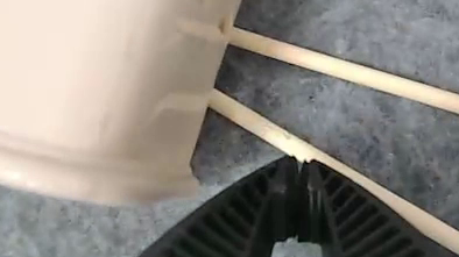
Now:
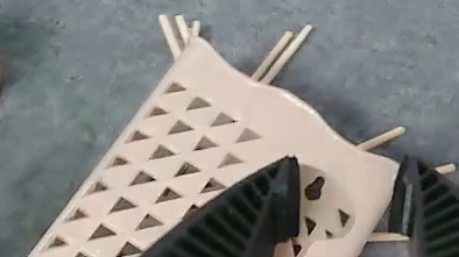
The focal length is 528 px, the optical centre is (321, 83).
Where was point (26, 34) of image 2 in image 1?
out of view
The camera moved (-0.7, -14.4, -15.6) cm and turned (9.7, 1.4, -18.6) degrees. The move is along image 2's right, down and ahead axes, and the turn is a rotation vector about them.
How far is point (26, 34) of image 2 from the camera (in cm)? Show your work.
In image 1: out of view, so can't triangulate
Depth by eye ≈ 41.8 cm
